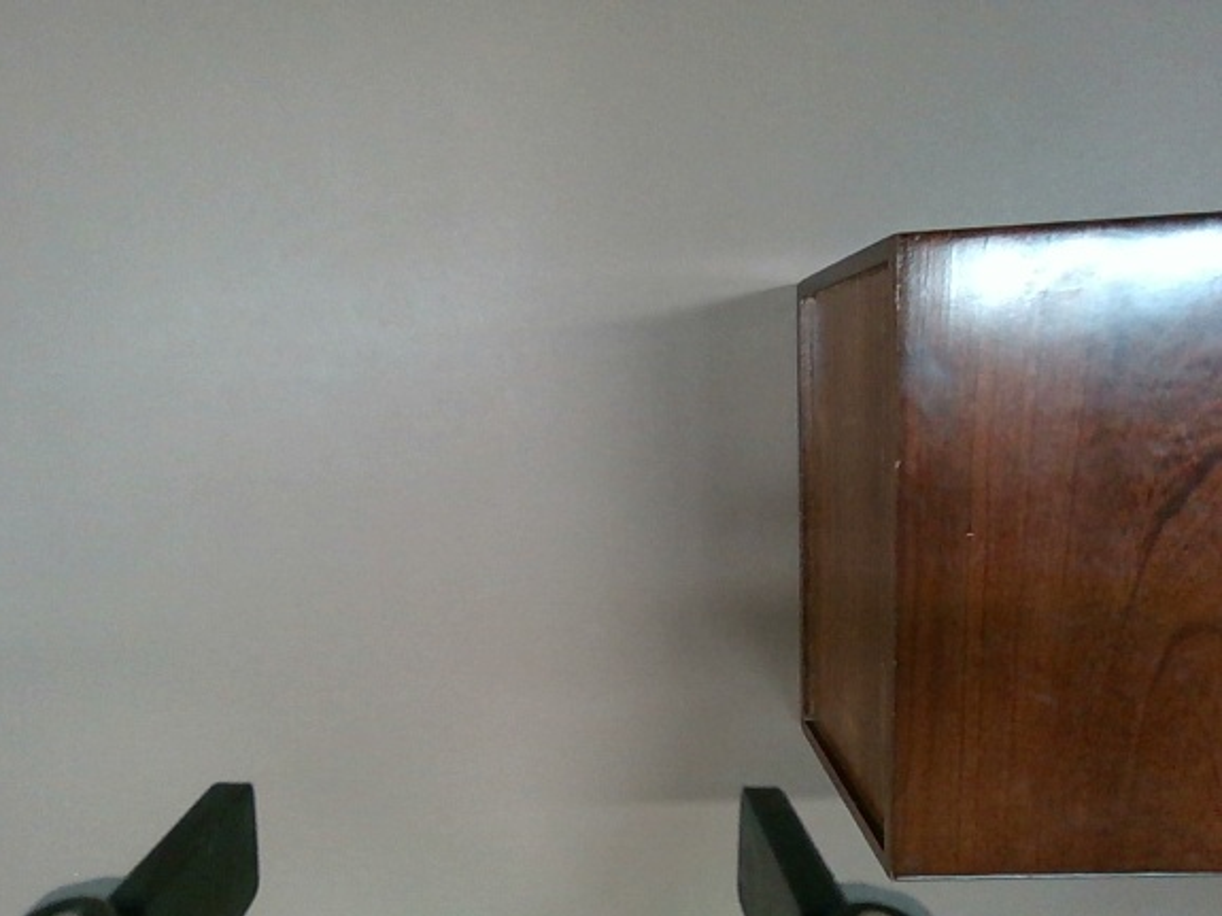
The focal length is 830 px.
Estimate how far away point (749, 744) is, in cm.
66.4
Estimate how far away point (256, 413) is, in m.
0.649
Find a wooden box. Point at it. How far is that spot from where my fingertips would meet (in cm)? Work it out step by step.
Where the fingertips would meet: pixel (496, 830), depth ≈ 16.4 cm
Wooden box: pixel (1012, 383), depth ≈ 40.6 cm
Forward = object depth - fingertip depth = 40.6 - 16.4 = 24.2 cm
Right of the fingertips ≈ 24.1 cm
Down from the fingertips ≈ -13.0 cm
Straight-line distance = √(forward² + right² + down²) = √(24.2² + 24.1² + (-13.0)²) = 36.5 cm
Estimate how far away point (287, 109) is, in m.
0.610
